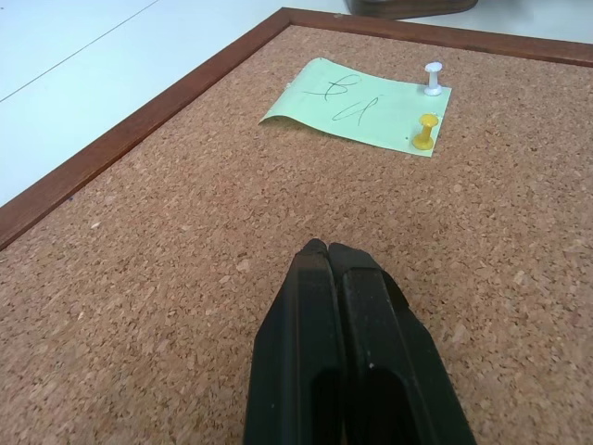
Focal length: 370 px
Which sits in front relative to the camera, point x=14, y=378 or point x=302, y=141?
Point x=14, y=378.
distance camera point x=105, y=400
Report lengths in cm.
9 cm.
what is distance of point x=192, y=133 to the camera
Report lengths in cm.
16 cm.
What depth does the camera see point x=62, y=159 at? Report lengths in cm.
17 cm.
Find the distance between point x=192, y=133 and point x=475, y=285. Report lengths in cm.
12 cm.
